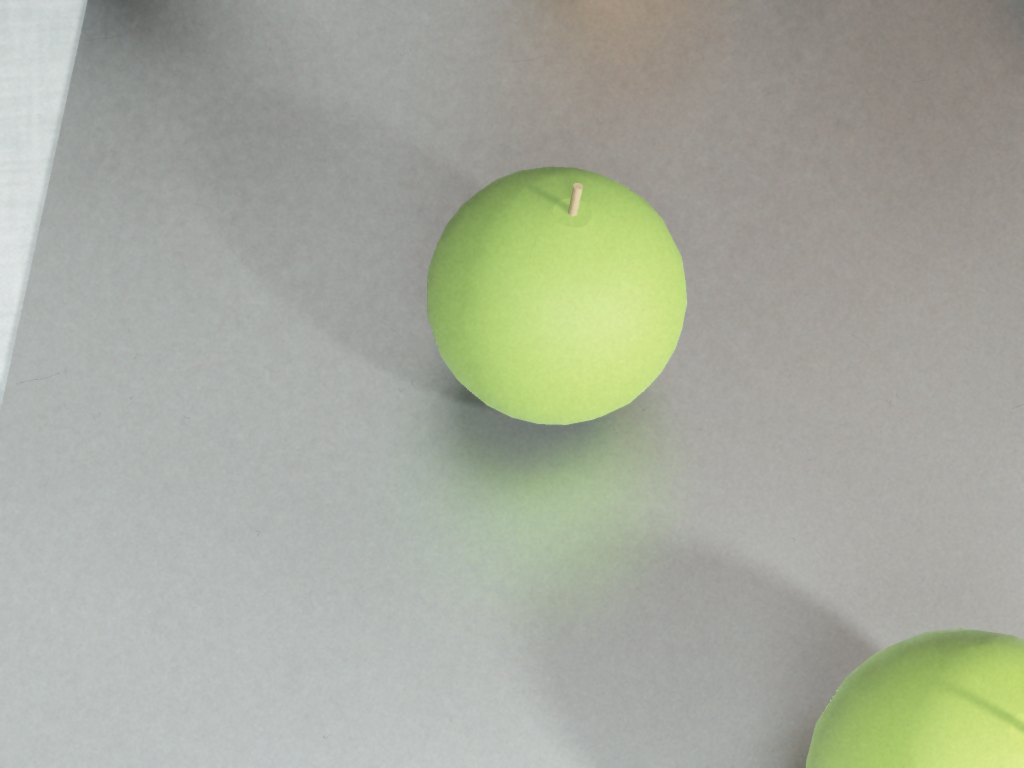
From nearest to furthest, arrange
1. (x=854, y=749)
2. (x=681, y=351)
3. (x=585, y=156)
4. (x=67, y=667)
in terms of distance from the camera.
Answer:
(x=854, y=749) < (x=67, y=667) < (x=681, y=351) < (x=585, y=156)

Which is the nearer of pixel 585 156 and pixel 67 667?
pixel 67 667

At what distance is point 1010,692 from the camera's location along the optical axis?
0.300 m

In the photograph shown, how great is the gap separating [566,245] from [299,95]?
0.165 m

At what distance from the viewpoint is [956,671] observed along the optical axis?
0.306m

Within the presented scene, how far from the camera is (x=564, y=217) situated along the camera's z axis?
14.62 inches

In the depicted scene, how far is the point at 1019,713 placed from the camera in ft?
0.971

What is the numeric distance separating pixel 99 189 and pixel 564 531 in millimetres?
193

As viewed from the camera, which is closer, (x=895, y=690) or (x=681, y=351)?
(x=895, y=690)

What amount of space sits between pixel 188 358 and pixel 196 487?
46 mm

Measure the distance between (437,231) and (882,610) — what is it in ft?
0.609

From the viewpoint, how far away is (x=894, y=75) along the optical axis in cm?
53.1

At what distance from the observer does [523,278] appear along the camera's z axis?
14.37 inches

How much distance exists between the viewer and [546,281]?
1.195ft

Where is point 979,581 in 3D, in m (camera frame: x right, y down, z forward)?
(0.135, 0.057, 0.398)

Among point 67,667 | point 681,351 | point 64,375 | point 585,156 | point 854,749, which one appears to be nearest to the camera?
point 854,749

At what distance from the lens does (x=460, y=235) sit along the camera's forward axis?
380 millimetres

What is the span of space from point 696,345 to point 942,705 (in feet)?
0.546

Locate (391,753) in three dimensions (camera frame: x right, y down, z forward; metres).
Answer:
(-0.031, 0.094, 0.349)

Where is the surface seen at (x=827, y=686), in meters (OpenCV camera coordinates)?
(0.085, 0.082, 0.373)

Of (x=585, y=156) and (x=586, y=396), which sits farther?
(x=585, y=156)

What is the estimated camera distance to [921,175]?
0.499 m

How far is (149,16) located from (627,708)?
1.014 feet
